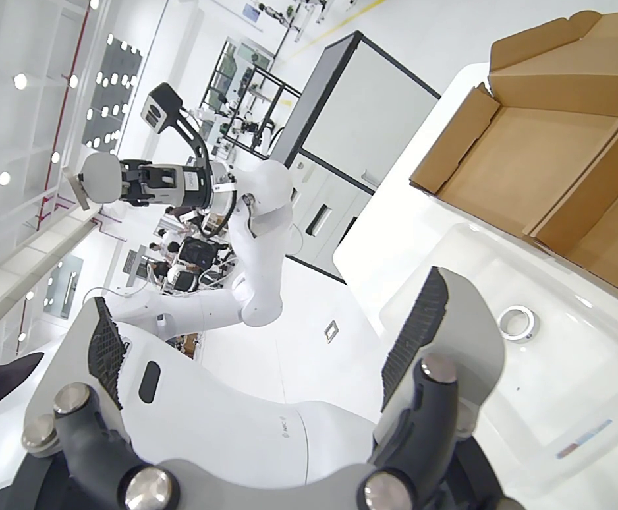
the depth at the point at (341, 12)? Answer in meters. 5.06
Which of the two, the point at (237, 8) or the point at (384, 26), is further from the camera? point at (237, 8)
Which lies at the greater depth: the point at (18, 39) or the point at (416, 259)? point at (18, 39)
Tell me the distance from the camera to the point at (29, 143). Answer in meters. 4.19
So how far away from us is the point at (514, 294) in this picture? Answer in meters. 0.47
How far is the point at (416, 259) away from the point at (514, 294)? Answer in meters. 0.23
